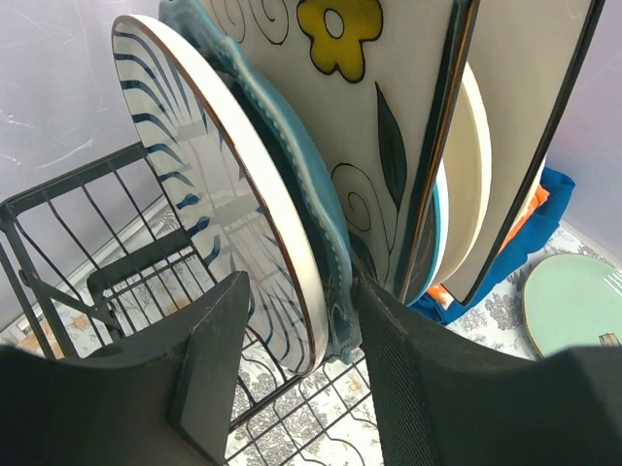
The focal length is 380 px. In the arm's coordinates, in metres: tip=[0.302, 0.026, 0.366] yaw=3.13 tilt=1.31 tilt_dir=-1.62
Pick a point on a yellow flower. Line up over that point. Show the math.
Yellow flower: pixel (337, 26)
Going straight down, the gripper lands at: (299, 282)
Error right in the image ≈ 0.004 m
Error up in the image ≈ 0.079 m
Image right, in the arm's axes = (cos(yaw), sin(yaw)) = (cos(3.13), sin(3.13)) = (-1.000, 0.012)
Image up, in the arm's axes = (-sin(yaw), cos(yaw)) = (-0.012, -1.000)
Move = error right * image right + error up * image up = 0.004 * (-1.000, 0.012) + 0.079 * (-0.012, -1.000) = (-0.005, -0.079) m
New position = tip + move = (0.302, 0.026) + (-0.005, -0.079) = (0.297, -0.053) m
Length of the move = sqrt((-0.005)^2 + (-0.079)^2) = 0.079 m
Lined up before the move (within 0.02 m)? 0.079 >= 0.02, so no
